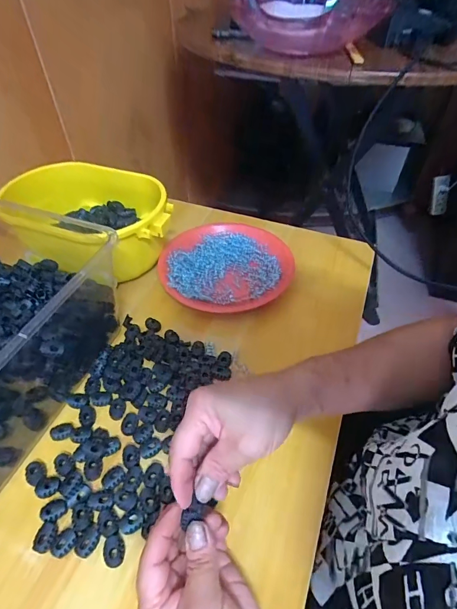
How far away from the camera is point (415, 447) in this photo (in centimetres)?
24.0

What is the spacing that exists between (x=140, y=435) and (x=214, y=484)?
0.132m

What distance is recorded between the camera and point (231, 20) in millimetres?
632

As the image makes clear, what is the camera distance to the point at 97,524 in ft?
1.014

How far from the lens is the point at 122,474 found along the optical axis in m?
0.337

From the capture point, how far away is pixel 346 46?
57.0 centimetres

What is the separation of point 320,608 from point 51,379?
0.339 metres

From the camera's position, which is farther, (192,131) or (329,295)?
(192,131)

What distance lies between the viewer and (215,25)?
67.6 cm

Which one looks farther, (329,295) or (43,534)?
(329,295)

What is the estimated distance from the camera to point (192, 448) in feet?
0.826

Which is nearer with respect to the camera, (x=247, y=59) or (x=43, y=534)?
(x=43, y=534)

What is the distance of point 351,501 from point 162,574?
193 millimetres

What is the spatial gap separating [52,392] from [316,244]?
0.436 metres

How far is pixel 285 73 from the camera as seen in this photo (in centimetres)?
57.0

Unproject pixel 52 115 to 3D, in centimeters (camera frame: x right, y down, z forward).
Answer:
(-32.4, -34.8, 64.6)

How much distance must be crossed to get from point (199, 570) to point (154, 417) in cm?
16.2

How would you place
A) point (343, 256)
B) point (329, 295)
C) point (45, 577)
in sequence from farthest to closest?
point (343, 256) → point (329, 295) → point (45, 577)

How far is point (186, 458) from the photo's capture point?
251 mm

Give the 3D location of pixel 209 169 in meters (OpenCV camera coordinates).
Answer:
(-0.067, -0.489, 1.273)

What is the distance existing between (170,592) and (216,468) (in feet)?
0.281

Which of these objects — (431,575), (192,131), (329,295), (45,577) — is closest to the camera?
(431,575)

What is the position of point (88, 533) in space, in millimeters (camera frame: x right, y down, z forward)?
(-122, 199, 305)
